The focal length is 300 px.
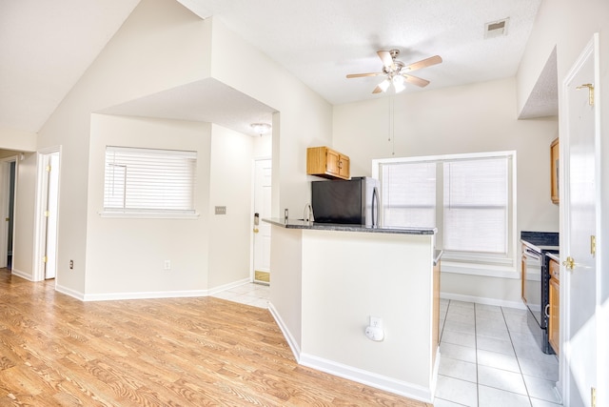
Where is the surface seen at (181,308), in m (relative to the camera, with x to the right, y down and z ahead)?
(-1.47, 1.25, 3.52)

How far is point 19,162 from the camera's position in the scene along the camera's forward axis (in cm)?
503

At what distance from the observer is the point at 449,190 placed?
4.19 meters

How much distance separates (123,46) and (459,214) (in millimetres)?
4858

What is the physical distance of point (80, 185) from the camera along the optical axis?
3.87 meters

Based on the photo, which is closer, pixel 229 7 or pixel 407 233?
pixel 407 233

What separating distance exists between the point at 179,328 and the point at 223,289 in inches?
53.6

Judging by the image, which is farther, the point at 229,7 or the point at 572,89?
the point at 229,7

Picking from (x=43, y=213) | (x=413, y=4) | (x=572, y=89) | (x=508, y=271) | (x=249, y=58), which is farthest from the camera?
(x=43, y=213)

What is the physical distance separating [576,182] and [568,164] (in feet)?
0.66

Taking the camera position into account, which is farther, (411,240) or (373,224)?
(373,224)

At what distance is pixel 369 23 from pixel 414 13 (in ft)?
1.30

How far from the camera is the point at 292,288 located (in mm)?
2596

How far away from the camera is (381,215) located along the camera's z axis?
455 cm

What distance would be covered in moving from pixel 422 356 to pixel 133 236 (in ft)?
11.9

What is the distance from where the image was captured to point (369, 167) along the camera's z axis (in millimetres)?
4648

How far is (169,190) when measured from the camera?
4066 mm

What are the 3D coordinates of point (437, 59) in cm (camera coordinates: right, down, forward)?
(123, -133, 275)

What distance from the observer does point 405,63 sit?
11.7 feet

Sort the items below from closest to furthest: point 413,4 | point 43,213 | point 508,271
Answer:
point 413,4 → point 508,271 → point 43,213

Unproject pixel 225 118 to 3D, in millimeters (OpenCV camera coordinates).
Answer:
(-1050, -1119, 3908)

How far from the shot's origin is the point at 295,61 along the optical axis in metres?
3.54

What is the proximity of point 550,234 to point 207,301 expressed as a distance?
431 cm
